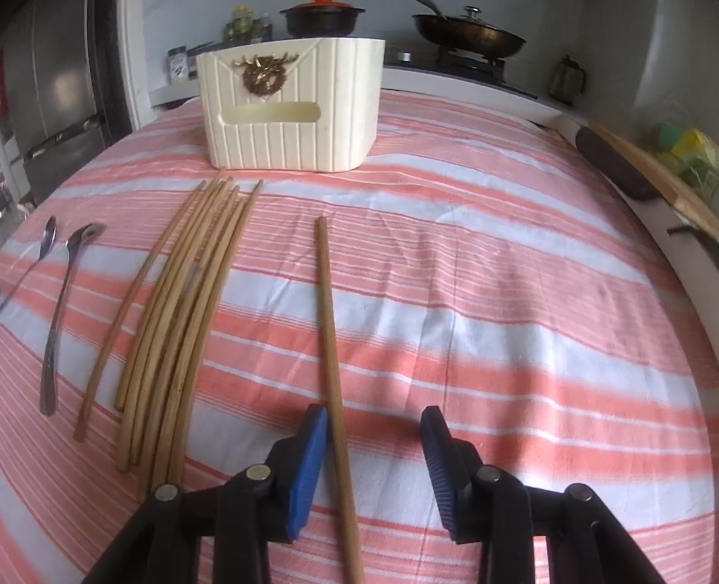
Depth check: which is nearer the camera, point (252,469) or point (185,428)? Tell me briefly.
Point (252,469) is closer.
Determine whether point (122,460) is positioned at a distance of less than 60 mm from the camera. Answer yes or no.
no
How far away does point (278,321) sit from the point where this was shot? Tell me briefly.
I'd say 155 mm.
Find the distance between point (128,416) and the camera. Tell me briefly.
Estimated at 110 mm.
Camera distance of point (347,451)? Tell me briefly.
It's 112 mm away.
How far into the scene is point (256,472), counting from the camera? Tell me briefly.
Looks like 69 mm.
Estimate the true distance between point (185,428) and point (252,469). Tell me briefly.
I get 63 mm.
